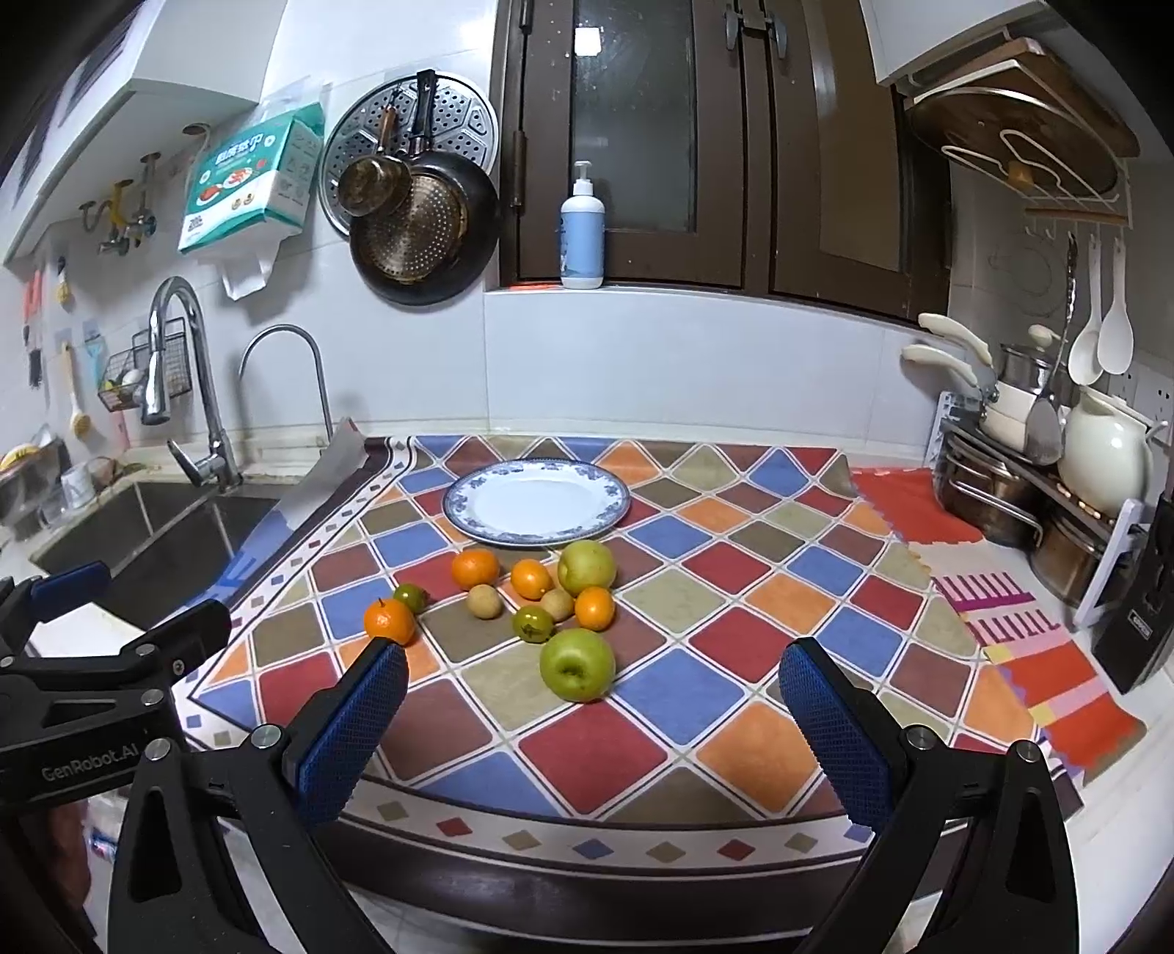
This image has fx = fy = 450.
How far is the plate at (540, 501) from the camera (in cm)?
52.3
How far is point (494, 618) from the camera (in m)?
0.357
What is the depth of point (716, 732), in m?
0.259
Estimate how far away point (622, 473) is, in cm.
61.3
